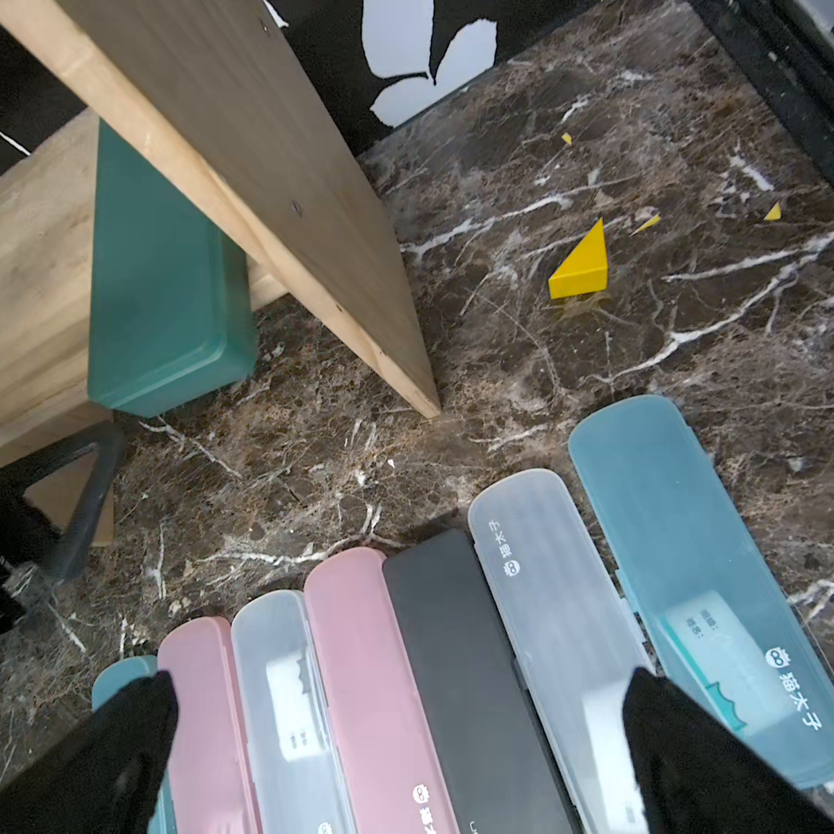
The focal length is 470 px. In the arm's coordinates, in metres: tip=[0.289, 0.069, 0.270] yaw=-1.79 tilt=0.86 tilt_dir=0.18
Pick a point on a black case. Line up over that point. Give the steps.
Black case: at (499, 769)
Going straight down, the gripper lands at: (552, 623)
Gap right in the image: about -0.040 m
Gap up in the image: about -0.082 m
Image right, in the arm's axes = (cos(yaw), sin(yaw)) = (cos(-1.79), sin(-1.79)) = (-0.217, -0.976)
Image up, in the arm's axes = (-sin(yaw), cos(yaw)) = (0.976, -0.217)
Move = gap right * image right + gap up * image up = -0.040 * (-0.217, -0.976) + (-0.082) * (0.976, -0.217) = (-0.071, 0.057) m
Target = tip + move = (0.289, 0.069) + (-0.071, 0.057) = (0.218, 0.126) m
Distance to move = sqrt((-0.071)^2 + 0.057^2) = 0.091 m
Already lined up (within 0.02 m)? 0.091 >= 0.02, so no
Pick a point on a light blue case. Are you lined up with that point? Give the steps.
Light blue case: at (735, 652)
Going straight down, the gripper lands at: (552, 623)
Gap right in the image: about 0.100 m
Gap up in the image: about -0.011 m
Image right, in the arm's axes = (cos(yaw), sin(yaw)) = (cos(-1.79), sin(-1.79)) = (-0.217, -0.976)
Image up, in the arm's axes = (-sin(yaw), cos(yaw)) = (0.976, -0.217)
Move = gap right * image right + gap up * image up = 0.100 * (-0.217, -0.976) + (-0.011) * (0.976, -0.217) = (-0.032, -0.095) m
Target = tip + move = (0.289, 0.069) + (-0.032, -0.095) = (0.257, -0.026) m
Distance to move = sqrt((-0.032)^2 + (-0.095)^2) = 0.100 m
Lined up (within 0.02 m)? 0.100 >= 0.02, so no
